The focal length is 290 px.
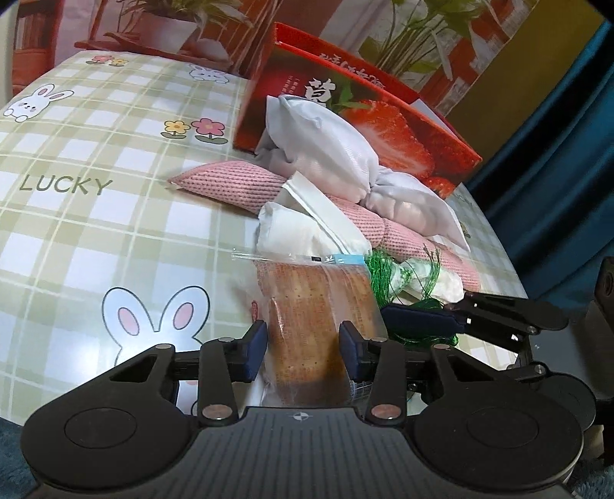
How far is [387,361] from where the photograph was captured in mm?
84

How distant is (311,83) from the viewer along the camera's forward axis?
0.239 metres

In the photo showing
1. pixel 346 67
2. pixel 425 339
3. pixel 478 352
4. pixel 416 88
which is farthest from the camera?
pixel 416 88

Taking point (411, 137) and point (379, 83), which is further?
point (379, 83)

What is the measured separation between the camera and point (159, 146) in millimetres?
247

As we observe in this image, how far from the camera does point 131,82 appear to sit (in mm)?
291

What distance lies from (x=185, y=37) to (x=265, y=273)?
1.985 feet

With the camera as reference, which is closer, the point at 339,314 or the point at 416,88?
the point at 339,314

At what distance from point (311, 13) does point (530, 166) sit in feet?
2.435

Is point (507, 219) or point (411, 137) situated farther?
point (507, 219)

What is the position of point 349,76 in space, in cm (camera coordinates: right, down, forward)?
(4.7, -17.7, 23.4)

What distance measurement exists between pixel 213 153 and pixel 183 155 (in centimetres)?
3.4

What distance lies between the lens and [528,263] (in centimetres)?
50.5

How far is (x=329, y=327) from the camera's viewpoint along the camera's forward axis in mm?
156

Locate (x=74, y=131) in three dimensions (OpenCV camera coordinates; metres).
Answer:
(-0.234, -0.132, 0.203)

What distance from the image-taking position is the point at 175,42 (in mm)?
444

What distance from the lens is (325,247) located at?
8.68 inches

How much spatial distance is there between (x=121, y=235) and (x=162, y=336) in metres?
0.082

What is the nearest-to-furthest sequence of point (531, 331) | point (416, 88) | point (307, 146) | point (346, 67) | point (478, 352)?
1. point (531, 331)
2. point (307, 146)
3. point (478, 352)
4. point (346, 67)
5. point (416, 88)

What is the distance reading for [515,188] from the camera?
69.0cm

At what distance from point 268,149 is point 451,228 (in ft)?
0.728

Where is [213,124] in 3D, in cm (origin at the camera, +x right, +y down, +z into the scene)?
(-10.5, -16.3, 30.7)

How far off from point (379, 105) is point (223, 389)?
11.50 inches
